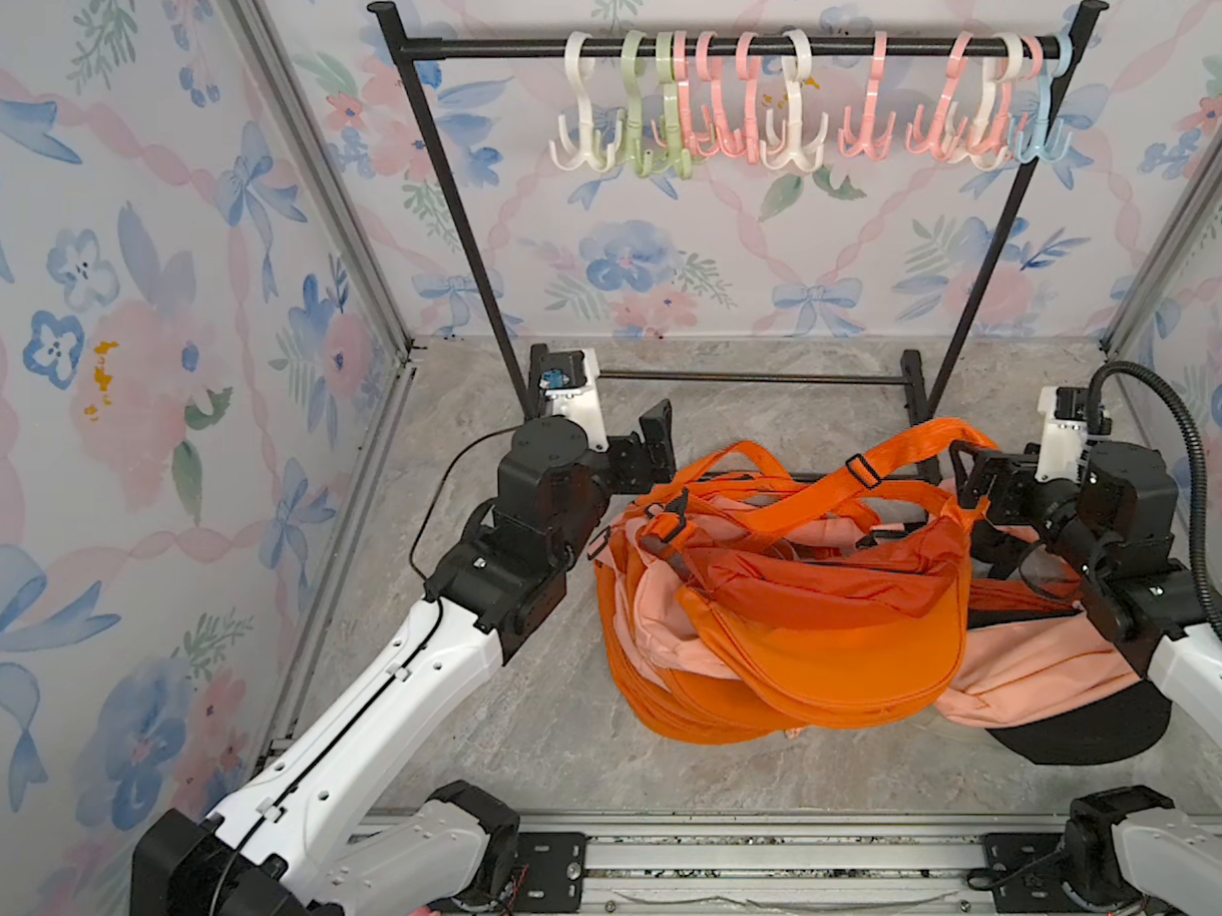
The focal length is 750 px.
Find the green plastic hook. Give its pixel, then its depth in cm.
(635, 48), 66.5 cm
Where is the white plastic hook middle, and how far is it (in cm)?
(796, 52), 66.6 cm
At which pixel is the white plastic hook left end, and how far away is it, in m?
(594, 148), 0.735 m
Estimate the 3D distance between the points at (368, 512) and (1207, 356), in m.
1.200
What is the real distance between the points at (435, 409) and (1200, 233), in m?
1.150
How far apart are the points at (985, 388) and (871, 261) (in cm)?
27.1
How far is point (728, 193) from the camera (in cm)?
107.4
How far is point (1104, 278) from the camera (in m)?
1.183
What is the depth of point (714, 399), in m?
1.167
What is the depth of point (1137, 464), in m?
0.603
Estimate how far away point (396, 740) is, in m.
0.460
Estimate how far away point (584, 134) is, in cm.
73.2
